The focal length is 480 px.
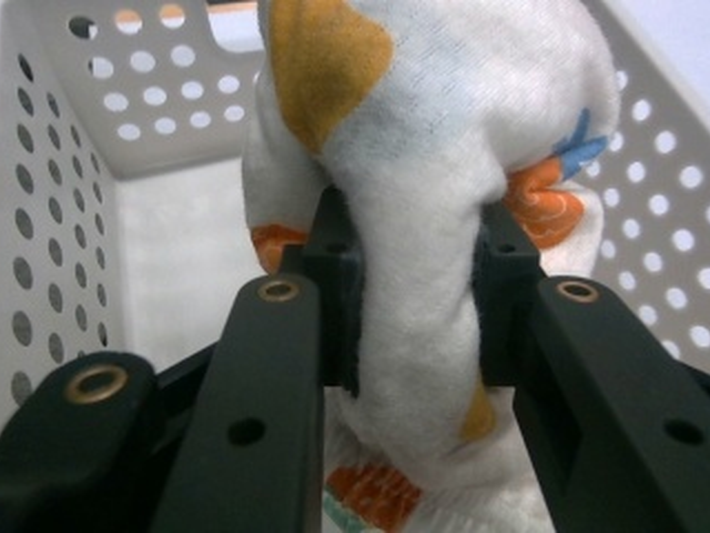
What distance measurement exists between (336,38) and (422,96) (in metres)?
0.02

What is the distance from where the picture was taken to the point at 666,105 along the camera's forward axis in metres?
0.15

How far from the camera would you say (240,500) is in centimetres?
4.6

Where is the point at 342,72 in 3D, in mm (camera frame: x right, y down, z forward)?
(-2, -33, 82)

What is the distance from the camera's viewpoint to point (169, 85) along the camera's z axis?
0.19 metres

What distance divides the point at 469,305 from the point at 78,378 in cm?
6.2

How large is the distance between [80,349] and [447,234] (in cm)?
11.8

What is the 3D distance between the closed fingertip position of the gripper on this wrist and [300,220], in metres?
0.02

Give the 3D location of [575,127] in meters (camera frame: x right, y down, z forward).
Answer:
(0.045, -0.028, 0.097)

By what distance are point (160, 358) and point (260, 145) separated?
11.1 centimetres

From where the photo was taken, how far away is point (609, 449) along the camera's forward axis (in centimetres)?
5.6

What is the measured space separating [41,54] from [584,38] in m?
0.17

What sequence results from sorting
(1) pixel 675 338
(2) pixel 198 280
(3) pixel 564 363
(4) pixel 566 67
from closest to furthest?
1. (3) pixel 564 363
2. (4) pixel 566 67
3. (1) pixel 675 338
4. (2) pixel 198 280

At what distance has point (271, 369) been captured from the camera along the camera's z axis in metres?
0.06

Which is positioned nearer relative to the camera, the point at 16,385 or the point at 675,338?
the point at 16,385

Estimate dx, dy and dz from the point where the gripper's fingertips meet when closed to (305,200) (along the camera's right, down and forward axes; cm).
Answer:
(-1.9, -1.0, 0.0)

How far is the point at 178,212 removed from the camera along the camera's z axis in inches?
8.38

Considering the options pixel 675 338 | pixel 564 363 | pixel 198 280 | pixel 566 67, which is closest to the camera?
pixel 564 363

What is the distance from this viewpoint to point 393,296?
0.279 ft

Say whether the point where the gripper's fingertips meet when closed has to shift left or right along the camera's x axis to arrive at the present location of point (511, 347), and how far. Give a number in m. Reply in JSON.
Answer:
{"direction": "right", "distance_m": 0.022}

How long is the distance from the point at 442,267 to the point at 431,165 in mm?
18

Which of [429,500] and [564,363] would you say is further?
[429,500]

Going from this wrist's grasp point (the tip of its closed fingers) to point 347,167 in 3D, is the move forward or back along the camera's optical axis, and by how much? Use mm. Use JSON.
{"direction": "back", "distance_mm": 21}

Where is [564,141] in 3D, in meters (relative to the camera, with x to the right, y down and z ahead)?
(0.043, -0.026, 0.097)

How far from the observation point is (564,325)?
7.1cm

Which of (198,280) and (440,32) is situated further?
(198,280)

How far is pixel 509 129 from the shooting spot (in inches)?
3.36
